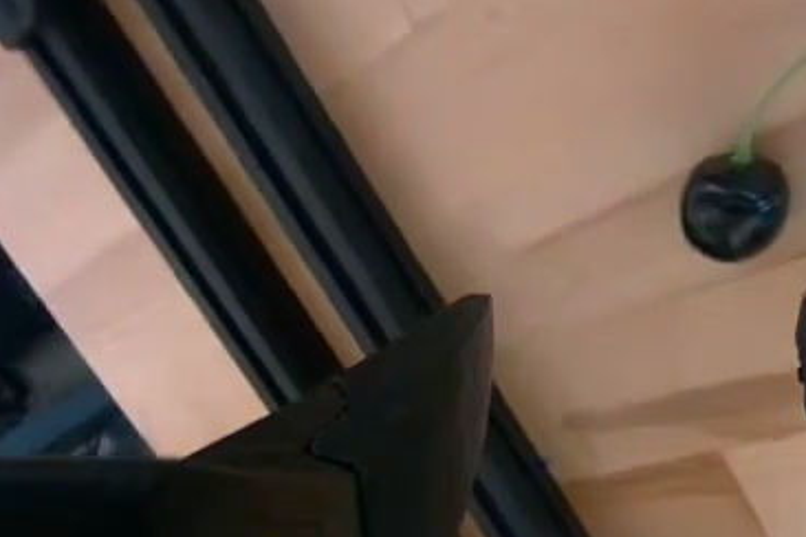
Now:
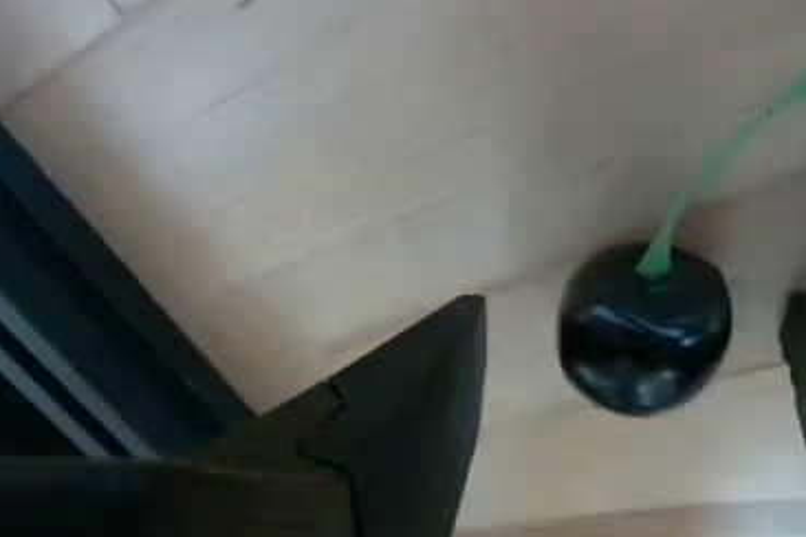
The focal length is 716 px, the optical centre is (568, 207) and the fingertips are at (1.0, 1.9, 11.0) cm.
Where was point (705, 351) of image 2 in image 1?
[773, 219]
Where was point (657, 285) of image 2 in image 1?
[743, 169]
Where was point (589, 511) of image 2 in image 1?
[692, 385]
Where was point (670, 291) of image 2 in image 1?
[750, 174]
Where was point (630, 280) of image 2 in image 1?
[727, 165]
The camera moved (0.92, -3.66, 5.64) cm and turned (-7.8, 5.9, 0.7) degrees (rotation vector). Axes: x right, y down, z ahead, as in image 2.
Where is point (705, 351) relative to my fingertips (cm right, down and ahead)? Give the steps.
Match in image 1: (773, 219)
Lens distortion: small
Corrected for the turn = (773, 219) rotated by (7.8, -5.9, -0.7) degrees = (696, 120)
Parallax in y = 120 - 351 = -231 px
Pixels from centre = 120 - 207 = -87 px
Depth = (focal length * move down - pixels from centre * move ahead) / parallax = (716 * (-3.66) - (-87) * 5.64) / (-231) = (-2620.56 - (-490.68)) / (-231) = -2129.88 / (-231) = 9.2 cm
Right of the camera = (x - centre x) * depth / focal length = (705 - 568) * 9.2 / 716 = 1.8 cm
Down from the camera = (y - centre y) * depth / focal length = (351 - 207) * 9.2 / 716 = 1.9 cm
Offset = (right, down, depth) - fingertips = (1.8, 1.9, 9.2) - (1.0, 1.9, 11.0) = (0.8, 0.0, -1.8) cm
Between the fingers? yes
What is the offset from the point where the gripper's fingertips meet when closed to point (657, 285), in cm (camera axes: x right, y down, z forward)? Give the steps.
Match in image 1: (743, 169)
Lens distortion: small
Corrected for the turn = (743, 169) rotated by (7.8, -5.9, -0.7) degrees = (668, 70)
Parallax in y = 70 - 285 = -215 px
Pixels from centre = 70 - 207 = -137 px
Depth = (focal length * move down - pixels from centre * move ahead) / parallax = (716 * (-3.66) - (-137) * 5.64) / (-215) = (-2620.56 - (-772.68)) / (-215) = -1847.88 / (-215) = 8.6 cm
Right of the camera = (x - centre x) * depth / focal length = (657 - 568) * 8.6 / 716 = 1.1 cm
Down from the camera = (y - centre y) * depth / focal length = (285 - 207) * 8.6 / 716 = 0.9 cm
Offset = (right, down, depth) - fingertips = (1.1, 0.9, 8.6) - (1.0, 1.9, 11.0) = (0.1, -1.0, -2.4) cm
Between the fingers? maybe
